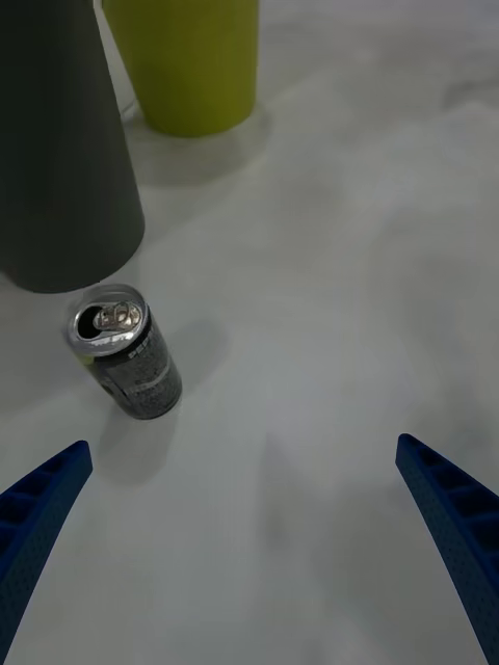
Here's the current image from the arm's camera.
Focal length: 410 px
Question: Of pixel (378,25) and pixel (157,57), which one is farther from the camera?
Answer: pixel (378,25)

Question: Does pixel (263,618) or pixel (219,354) sit farther from the camera?
Answer: pixel (219,354)

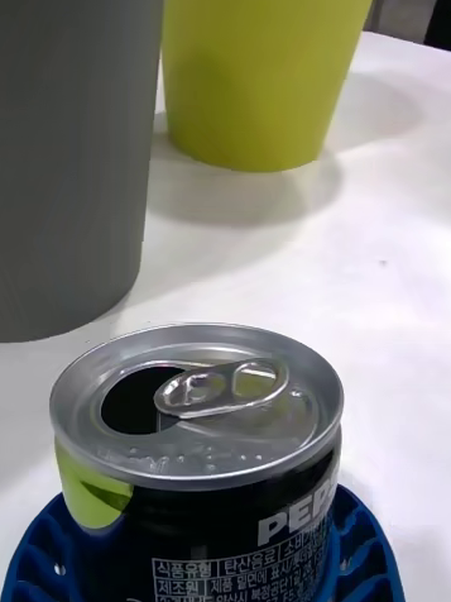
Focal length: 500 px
Question: Of pixel (313,65) and pixel (43,420), which one is farther from the camera?
Answer: pixel (313,65)

Question: Does pixel (97,123) or pixel (284,10) sit farther from the camera?
Answer: pixel (284,10)

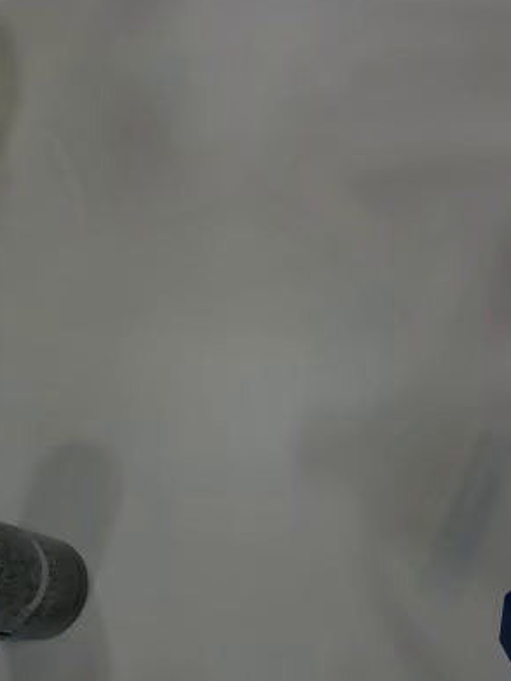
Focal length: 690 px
Question: Of pixel (177,500) and pixel (510,34), which one is farther from the camera?
Answer: pixel (510,34)

Question: Does pixel (386,617) or pixel (126,405) sit farther from the camera?
Answer: pixel (126,405)

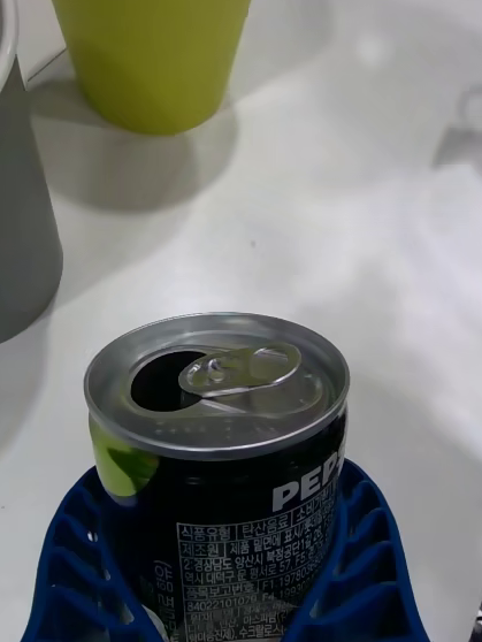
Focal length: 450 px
Question: Of pixel (9,570) and pixel (434,345), which one is farther from the camera?
Answer: pixel (434,345)

Question: Does pixel (452,466) or pixel (39,161) sit farther from the camera?
Answer: pixel (452,466)

